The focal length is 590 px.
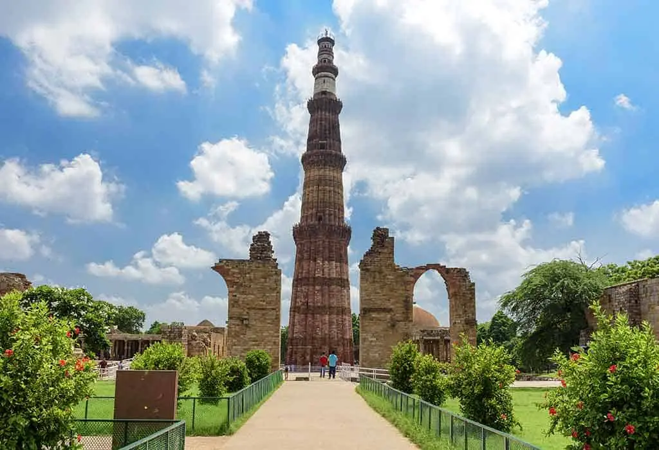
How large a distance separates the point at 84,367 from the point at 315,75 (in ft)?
141

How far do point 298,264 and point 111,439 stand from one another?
122 feet

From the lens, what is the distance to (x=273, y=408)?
14.3 metres

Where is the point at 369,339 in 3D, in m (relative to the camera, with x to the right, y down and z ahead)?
(1.80, 5.15, 26.48)

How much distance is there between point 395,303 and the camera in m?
26.8

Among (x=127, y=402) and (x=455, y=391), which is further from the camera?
(x=455, y=391)

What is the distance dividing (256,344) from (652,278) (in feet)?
53.2

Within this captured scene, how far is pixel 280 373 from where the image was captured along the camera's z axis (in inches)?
941

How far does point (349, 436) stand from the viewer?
10109mm

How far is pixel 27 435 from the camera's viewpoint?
18.2 ft

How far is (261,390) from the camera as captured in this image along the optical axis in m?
15.8

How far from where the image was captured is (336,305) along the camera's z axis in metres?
43.4

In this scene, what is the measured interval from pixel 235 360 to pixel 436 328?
3073cm

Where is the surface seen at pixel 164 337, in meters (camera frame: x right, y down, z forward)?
(-8.43, 5.77, 30.16)

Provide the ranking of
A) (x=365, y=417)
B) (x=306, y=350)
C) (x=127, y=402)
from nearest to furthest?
(x=127, y=402)
(x=365, y=417)
(x=306, y=350)

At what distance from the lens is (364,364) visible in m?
26.2

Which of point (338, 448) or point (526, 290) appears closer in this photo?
point (338, 448)

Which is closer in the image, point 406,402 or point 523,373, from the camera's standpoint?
point 406,402

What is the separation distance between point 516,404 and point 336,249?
95.2 feet

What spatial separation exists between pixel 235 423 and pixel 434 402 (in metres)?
5.10

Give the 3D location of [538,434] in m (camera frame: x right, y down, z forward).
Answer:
(3.87, 3.89, 10.91)

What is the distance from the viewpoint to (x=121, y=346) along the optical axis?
5497cm

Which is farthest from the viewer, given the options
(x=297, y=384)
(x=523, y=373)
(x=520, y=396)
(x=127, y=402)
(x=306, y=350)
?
(x=306, y=350)
